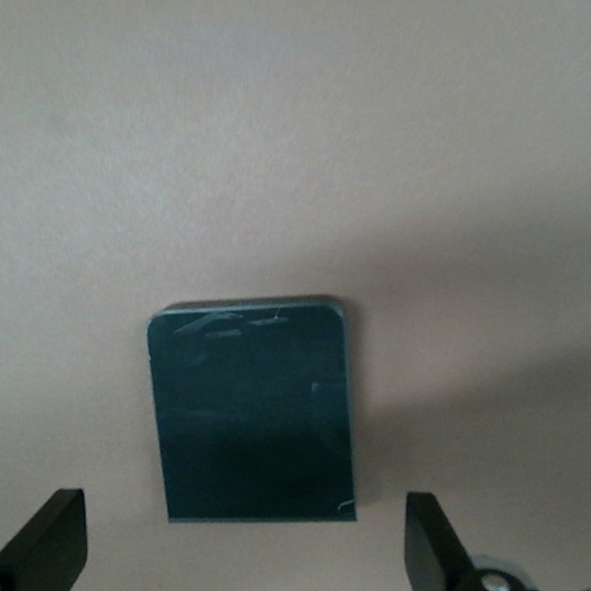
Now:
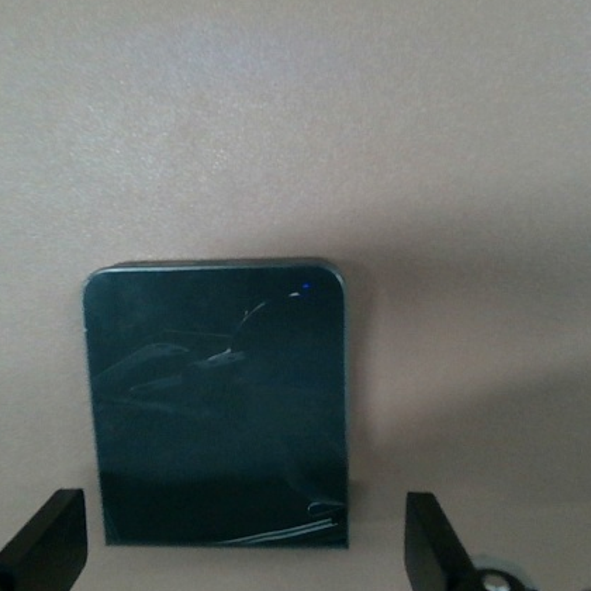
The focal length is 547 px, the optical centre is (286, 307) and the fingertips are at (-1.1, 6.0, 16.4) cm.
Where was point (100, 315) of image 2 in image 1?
[161, 347]
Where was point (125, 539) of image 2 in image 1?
[179, 517]
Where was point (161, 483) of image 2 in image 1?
[208, 472]
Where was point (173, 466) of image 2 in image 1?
[217, 459]
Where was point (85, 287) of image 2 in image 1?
[148, 325]
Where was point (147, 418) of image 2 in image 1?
[196, 423]
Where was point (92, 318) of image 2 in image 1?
[154, 349]
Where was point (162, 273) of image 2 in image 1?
[205, 314]
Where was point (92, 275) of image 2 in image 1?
[153, 316]
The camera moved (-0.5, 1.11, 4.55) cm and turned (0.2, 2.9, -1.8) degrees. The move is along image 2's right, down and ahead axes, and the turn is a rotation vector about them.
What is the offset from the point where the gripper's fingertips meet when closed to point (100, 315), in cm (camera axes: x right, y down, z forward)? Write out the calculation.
Same point in image 1: (161, 347)
Lens distortion: small
Without the rotation = (161, 347) rotated by (-0.2, -2.9, 1.8) degrees = (130, 345)
Parallax in x = 130 - 100 = 30 px
Pixels from centre = 130 - 286 = -156 px
Depth = (focal length × move right - pixels from centre × move ahead) / parallax = (547 × (-0.5) - (-156) × 4.55) / 30 = (-273.5 - (-709.8)) / 30 = 436.3 / 30 = 14.5 cm
Right of the camera = (x - centre x) × depth / focal length = (100 - 286) × 14.5 / 547 = -4.9 cm
Down from the camera = (y - centre y) × depth / focal length = (315 - 307) × 14.5 / 547 = 0.2 cm
From the fingertips = (right, down, depth) - fingertips = (-4.9, 0.2, 14.5) - (-1.1, 6.0, 16.4) = (-3.8, -5.8, -1.9) cm
Is that point where the fingertips would close? no
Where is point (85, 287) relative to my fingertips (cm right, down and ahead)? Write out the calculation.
Same point in image 1: (148, 325)
Lens distortion: small
Without the rotation = (148, 325) rotated by (-0.2, -2.9, 1.8) degrees = (118, 322)
Parallax in y = 322 - 287 = 35 px
Pixels from centre = 322 - 307 = 15 px
Depth = (focal length × move down - pixels from centre × move ahead) / parallax = (547 × 1.11 - 15 × 4.55) / 35 = (607.17 - 68.25) / 35 = 538.92 / 35 = 15.4 cm
Right of the camera = (x - centre x) × depth / focal length = (85 - 286) × 15.4 / 547 = -5.7 cm
Down from the camera = (y - centre y) × depth / focal length = (287 - 307) × 15.4 / 547 = -0.6 cm
From the fingertips = (right, down, depth) - fingertips = (-5.7, -0.6, 15.4) - (-1.1, 6.0, 16.4) = (-4.6, -6.6, -1.0) cm
Is that point where the fingertips would close? no
